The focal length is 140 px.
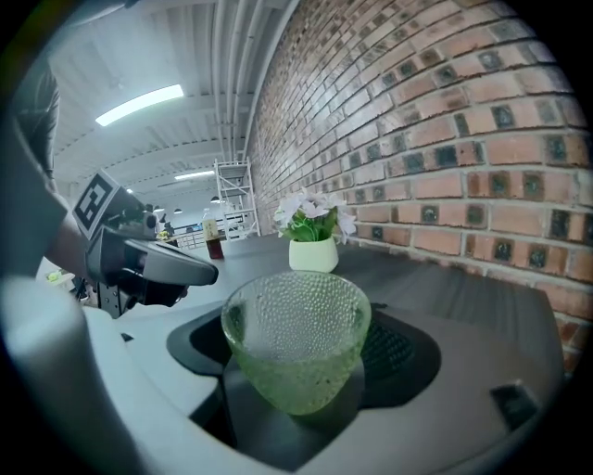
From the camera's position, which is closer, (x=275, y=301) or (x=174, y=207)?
(x=275, y=301)

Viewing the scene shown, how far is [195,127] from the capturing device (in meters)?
2.14

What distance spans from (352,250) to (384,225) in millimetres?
126

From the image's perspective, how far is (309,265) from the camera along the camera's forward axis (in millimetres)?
320

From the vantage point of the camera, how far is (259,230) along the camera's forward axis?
8.455ft

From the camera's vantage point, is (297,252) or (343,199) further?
(343,199)

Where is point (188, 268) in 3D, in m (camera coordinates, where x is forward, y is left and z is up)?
(0.122, 0.113, -0.036)

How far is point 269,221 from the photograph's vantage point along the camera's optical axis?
68.29 inches

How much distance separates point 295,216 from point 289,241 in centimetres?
41.7

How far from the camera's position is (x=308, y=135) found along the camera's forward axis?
613mm

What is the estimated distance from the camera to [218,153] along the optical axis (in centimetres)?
296.9

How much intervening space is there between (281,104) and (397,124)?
92.8 centimetres

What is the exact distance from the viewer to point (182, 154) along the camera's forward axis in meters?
2.60

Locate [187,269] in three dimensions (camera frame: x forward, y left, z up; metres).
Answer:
(0.122, 0.113, -0.037)

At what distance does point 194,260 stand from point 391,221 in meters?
0.44

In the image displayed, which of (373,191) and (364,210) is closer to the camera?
(373,191)

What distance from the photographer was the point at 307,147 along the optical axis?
643 millimetres

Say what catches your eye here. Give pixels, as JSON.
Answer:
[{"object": "upright cup", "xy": [296, 336]}]
